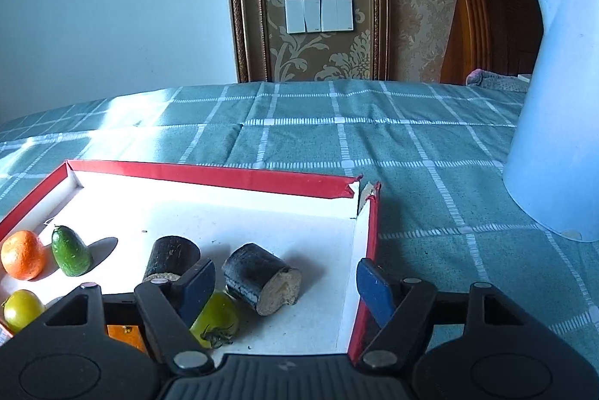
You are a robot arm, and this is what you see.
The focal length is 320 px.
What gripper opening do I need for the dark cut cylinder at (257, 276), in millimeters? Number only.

31

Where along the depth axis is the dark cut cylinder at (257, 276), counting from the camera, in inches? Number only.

6.7

